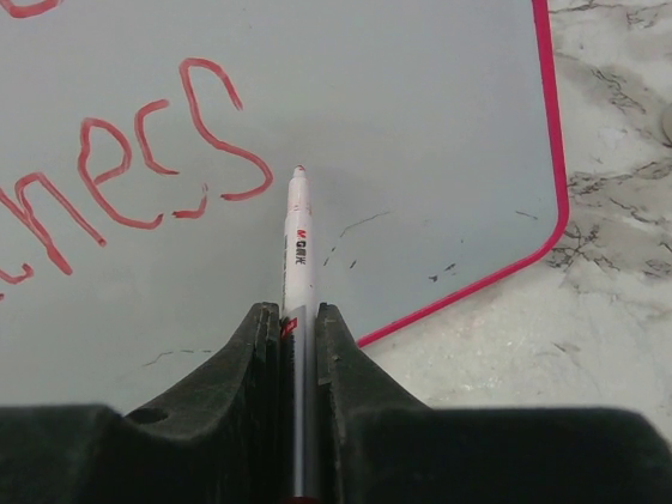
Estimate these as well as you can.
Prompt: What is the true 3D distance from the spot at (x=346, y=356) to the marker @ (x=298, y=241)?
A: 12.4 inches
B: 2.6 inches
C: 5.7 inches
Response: B

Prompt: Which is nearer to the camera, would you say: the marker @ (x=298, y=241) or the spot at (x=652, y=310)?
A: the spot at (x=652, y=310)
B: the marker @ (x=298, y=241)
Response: B

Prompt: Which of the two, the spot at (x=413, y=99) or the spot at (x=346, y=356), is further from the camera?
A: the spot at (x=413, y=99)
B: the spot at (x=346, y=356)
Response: A

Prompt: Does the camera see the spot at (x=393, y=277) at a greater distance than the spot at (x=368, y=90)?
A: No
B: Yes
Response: B

